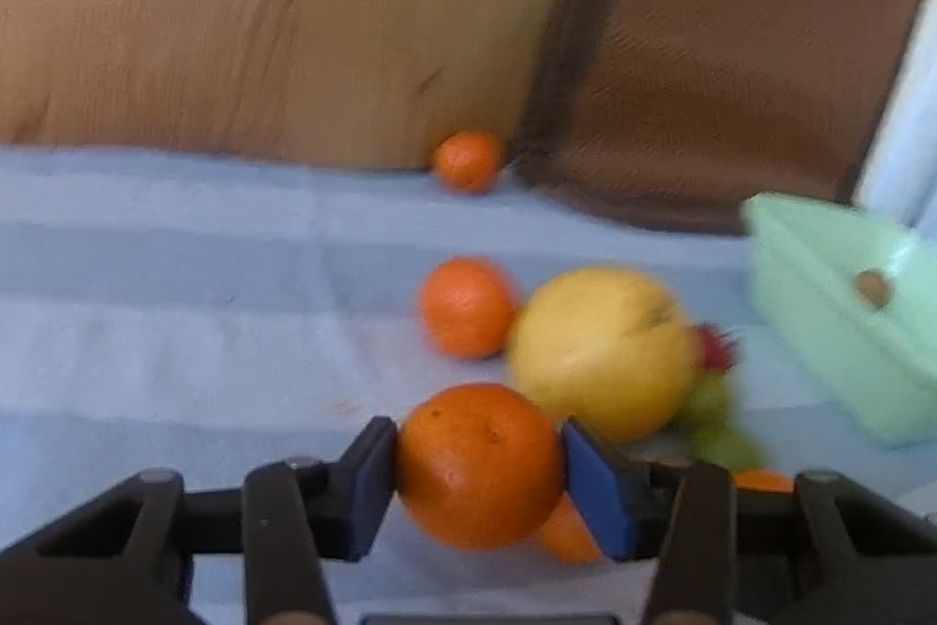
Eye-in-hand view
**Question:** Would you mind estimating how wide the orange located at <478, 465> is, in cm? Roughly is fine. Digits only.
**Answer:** 3

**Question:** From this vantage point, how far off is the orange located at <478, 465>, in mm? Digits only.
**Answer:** 129

